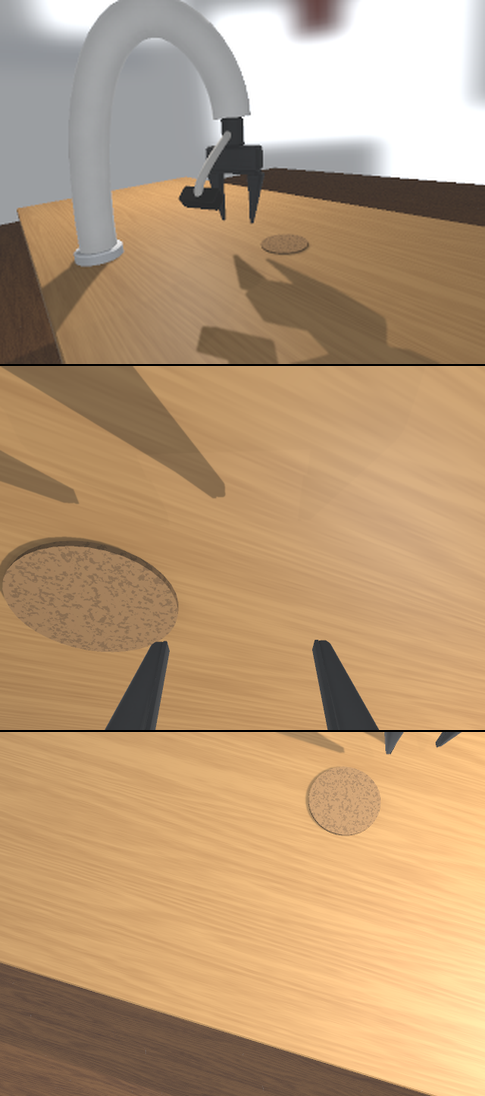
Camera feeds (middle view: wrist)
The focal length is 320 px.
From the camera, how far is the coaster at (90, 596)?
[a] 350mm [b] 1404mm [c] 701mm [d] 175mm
d

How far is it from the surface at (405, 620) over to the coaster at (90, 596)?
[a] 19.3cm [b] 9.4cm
a

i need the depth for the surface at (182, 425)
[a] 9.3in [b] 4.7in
b

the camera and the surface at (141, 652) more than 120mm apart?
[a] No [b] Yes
b

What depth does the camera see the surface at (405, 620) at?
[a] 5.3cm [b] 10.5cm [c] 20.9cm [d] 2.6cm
c

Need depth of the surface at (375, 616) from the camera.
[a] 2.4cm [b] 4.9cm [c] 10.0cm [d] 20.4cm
d

